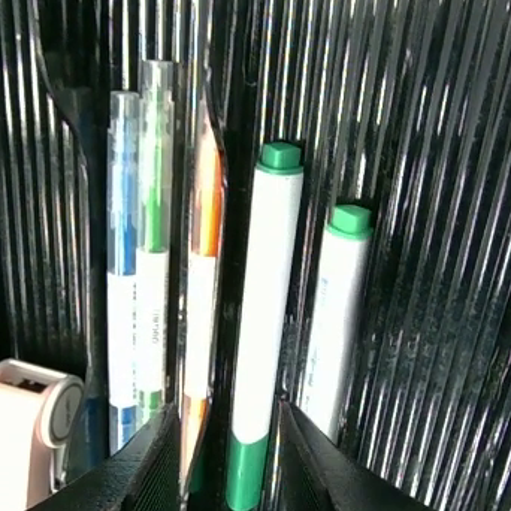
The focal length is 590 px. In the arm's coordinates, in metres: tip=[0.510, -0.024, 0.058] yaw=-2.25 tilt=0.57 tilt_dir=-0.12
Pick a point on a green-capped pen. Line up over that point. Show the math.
Green-capped pen: at (262, 321)
Spot straight below the gripper: (264, 354)
Error right in the image ≈ -0.001 m
Error up in the image ≈ 0.009 m
Image right, in the arm's axes = (cos(yaw), sin(yaw)) = (cos(-2.25), sin(-2.25)) = (-0.628, -0.778)
Image up, in the arm's axes = (-sin(yaw), cos(yaw)) = (0.778, -0.628)
Move = error right · image right + error up · image up = -0.001 · (-0.628, -0.778) + 0.009 · (0.778, -0.628) = (0.008, -0.005) m
Target = tip + move = (0.510, -0.024) + (0.008, -0.005) = (0.518, -0.029) m
Length of the move = √(0.008² + (-0.005)²) = 0.009 m
Lined up before the move (within 0.02 m)? 0.009 < 0.02, so yes
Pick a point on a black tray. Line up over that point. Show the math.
Black tray: at (493, 263)
Spot straight below the gripper: (264, 354)
Error right in the image ≈ 0.060 m
Error up in the image ≈ 0.031 m
Image right, in the arm's axes = (cos(yaw), sin(yaw)) = (cos(-2.25), sin(-2.25)) = (-0.628, -0.778)
Image up, in the arm's axes = (-sin(yaw), cos(yaw)) = (0.778, -0.628)
Move = error right · image right + error up · image up = 0.060 · (-0.628, -0.778) + 0.031 · (0.778, -0.628) = (-0.014, -0.066) m
Target = tip + move = (0.510, -0.024) + (-0.014, -0.066) = (0.496, -0.090) m
Length of the move = √((-0.014)² + (-0.066)²) = 0.067 m
Lined up before the move (within 0.02 m)? 0.067 ≥ 0.02, so no
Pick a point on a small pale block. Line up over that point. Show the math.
Small pale block: at (23, 435)
Spot straight below the gripper: (264, 354)
Error right in the image ≈ -0.075 m
Error up in the image ≈ -0.031 m
Image right, in the arm's axes = (cos(yaw), sin(yaw)) = (cos(-2.25), sin(-2.25)) = (-0.628, -0.778)
Image up, in the arm's axes = (-sin(yaw), cos(yaw)) = (0.778, -0.628)
Move = error right · image right + error up · image up = -0.075 · (-0.628, -0.778) + (-0.031) · (0.778, -0.628) = (0.023, 0.078) m
Target = tip + move = (0.510, -0.024) + (0.023, 0.078) = (0.533, 0.054) m
Length of the move = √(0.023² + 0.078²) = 0.081 m
Lined up before the move (within 0.02 m)? 0.081 ≥ 0.02, so no
